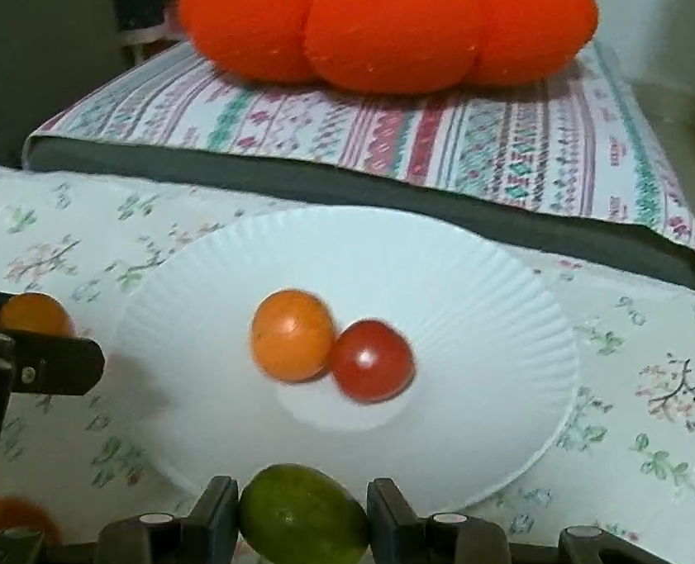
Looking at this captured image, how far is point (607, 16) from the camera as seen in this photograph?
5.179 feet

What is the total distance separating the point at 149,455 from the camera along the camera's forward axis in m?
0.211

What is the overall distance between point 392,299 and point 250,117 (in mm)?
204

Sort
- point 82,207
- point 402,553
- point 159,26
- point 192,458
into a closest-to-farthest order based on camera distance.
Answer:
point 402,553 < point 192,458 < point 82,207 < point 159,26

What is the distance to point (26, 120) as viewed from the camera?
1.785 ft

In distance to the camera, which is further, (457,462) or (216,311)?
(216,311)

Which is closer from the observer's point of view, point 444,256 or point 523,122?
point 444,256

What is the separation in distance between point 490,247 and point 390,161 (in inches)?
4.63

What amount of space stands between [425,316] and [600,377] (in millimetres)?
103

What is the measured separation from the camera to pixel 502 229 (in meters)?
0.406

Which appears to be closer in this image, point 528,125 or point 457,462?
point 457,462

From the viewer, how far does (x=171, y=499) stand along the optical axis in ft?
0.779

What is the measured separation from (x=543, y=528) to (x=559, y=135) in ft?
0.943

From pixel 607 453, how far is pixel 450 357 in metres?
0.092

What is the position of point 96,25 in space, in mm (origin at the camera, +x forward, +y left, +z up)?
(593, 267, 289)

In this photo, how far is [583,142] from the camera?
416 millimetres

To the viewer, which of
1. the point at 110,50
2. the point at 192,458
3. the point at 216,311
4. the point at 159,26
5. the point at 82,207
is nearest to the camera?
the point at 192,458

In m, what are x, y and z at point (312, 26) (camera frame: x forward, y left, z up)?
(0.405, 0.022, 0.180)

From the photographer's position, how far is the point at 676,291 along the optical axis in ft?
1.216

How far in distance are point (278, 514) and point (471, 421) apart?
15.0cm

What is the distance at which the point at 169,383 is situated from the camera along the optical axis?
0.858 ft

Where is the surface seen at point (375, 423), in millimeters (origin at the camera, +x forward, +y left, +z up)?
(273, -13, -63)

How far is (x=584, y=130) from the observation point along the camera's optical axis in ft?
1.402
